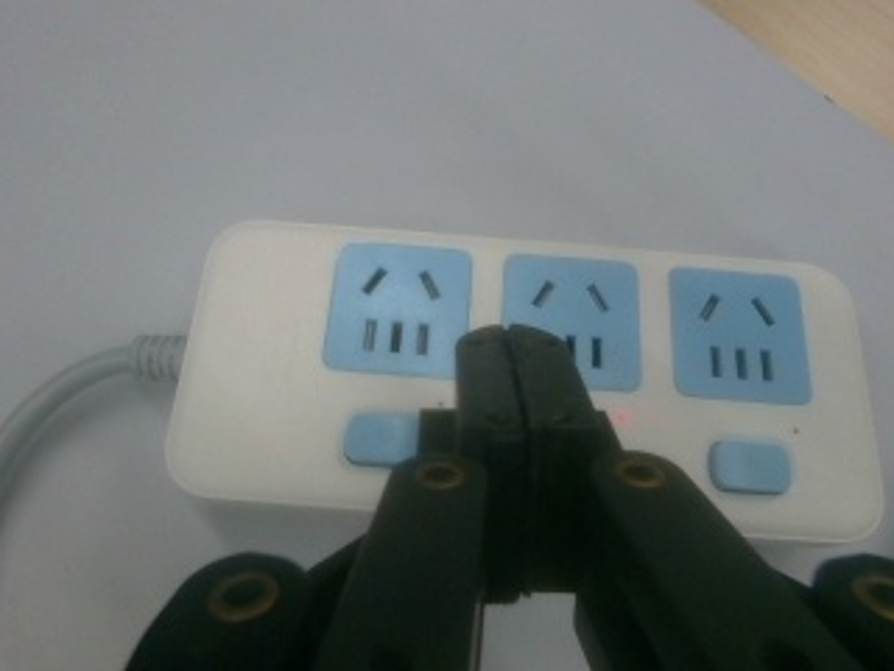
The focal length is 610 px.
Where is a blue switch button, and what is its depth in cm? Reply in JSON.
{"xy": [747, 465], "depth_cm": 13.9}
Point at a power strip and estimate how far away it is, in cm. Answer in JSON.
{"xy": [713, 342], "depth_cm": 14.9}
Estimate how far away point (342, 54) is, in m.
0.212
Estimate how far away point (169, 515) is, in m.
0.160
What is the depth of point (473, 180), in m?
0.198
